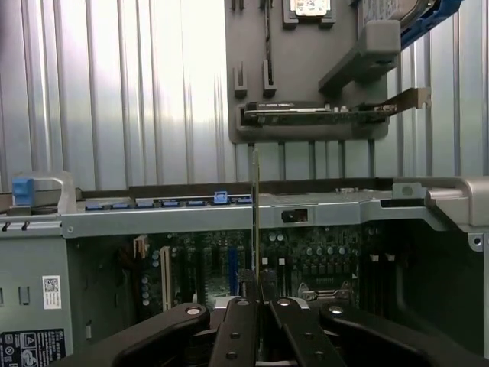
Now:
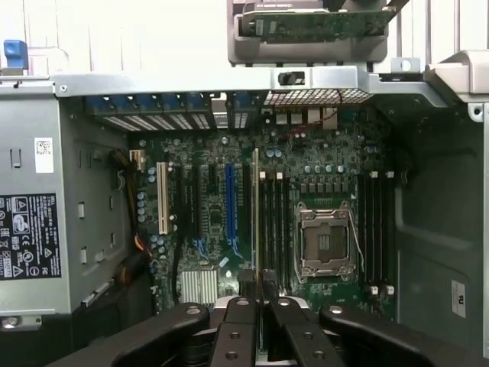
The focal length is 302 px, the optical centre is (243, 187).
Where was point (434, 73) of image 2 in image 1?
[434, 203]
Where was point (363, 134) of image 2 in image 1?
hidden
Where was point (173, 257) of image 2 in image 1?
hidden
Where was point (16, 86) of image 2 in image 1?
[24, 228]
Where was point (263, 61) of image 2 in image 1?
[266, 141]
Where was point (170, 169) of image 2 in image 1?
[173, 255]
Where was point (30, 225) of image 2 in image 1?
[39, 360]
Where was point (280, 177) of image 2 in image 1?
[282, 262]
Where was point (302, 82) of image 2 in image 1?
[305, 219]
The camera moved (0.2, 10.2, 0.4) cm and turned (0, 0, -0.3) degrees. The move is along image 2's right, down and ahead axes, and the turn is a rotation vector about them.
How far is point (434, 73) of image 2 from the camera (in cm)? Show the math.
In image 1: (434, 203)
Lens distortion: small
Corrected for the turn = (434, 203) rotated by (0, 0, 0.3) degrees = (434, 204)
Shift in y = 204 - 73 = 131 px
Pixels from centre = 204 - 187 = 17 px
Depth = (focal length * move down - pixels from centre * move ahead) / shift = (302 * 10.2 - 17 * 0.4) / 131 = (3080.4 - 6.8) / 131 = 3073.6 / 131 = 23.5 cm
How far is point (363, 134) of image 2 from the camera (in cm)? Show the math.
In image 1: hidden, so can't triangulate
Depth ~ 37.7 cm
